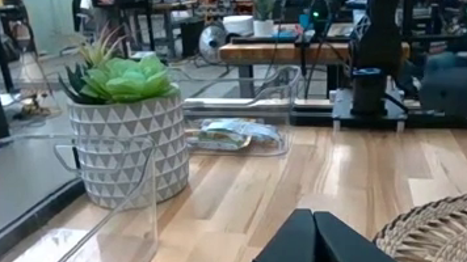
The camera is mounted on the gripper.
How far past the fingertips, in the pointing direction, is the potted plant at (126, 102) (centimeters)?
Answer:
36.6 cm
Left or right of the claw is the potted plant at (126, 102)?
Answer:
left
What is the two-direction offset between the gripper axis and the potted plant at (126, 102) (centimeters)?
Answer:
left 18.1 cm, then down 4.6 cm
